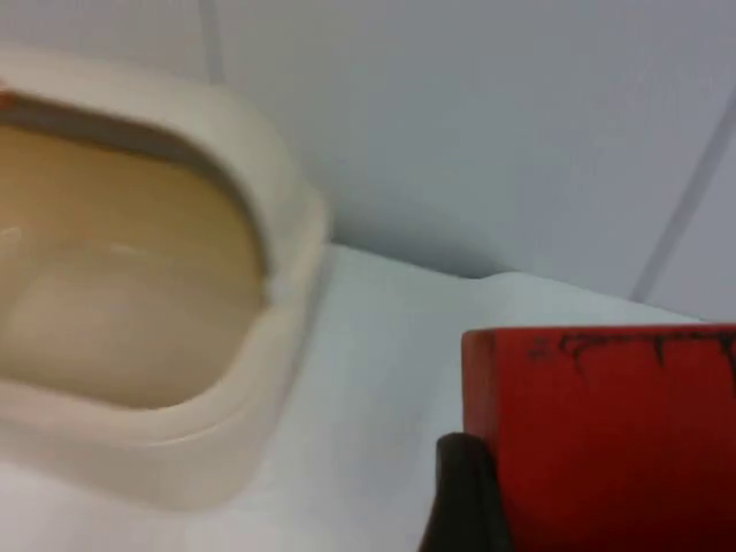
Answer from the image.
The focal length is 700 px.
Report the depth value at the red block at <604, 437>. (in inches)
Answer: ~3.8 in
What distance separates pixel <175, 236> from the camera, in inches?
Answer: ~23.4 in
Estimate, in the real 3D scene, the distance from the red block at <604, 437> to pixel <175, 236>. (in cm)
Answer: ~54.1 cm
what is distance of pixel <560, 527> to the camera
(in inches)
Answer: ~3.8 in
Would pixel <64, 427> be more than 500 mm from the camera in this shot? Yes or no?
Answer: No
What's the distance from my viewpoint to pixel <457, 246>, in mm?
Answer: ~674 mm
